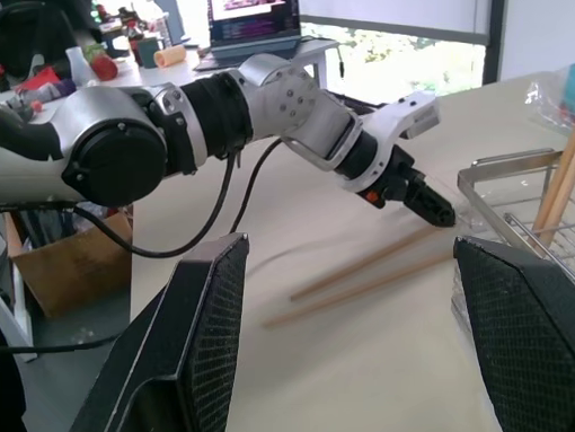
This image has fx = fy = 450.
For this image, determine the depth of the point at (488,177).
30.8 centimeters
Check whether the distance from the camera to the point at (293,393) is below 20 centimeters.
no
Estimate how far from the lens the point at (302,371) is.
35.8 centimeters
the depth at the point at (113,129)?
27.4 centimeters
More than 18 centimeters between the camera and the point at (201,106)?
yes
